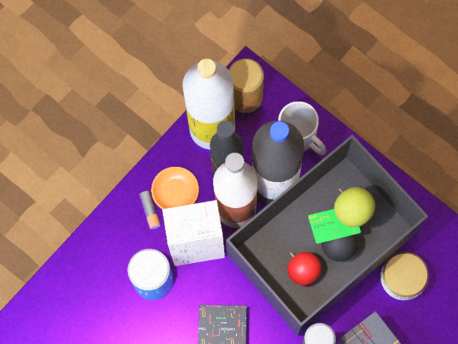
Along the camera's viewing axis, the bottle seen at x=208, y=99 is 1.87 m out.
Out of pixel x=139, y=145 and pixel x=309, y=240, closest to the camera is pixel x=309, y=240.
The actual distance between pixel x=368, y=185 and the bottle seen at x=208, y=99 is close to 0.39 m.
The camera is separated from the bowl seen at x=174, y=188 by 2.08 m.
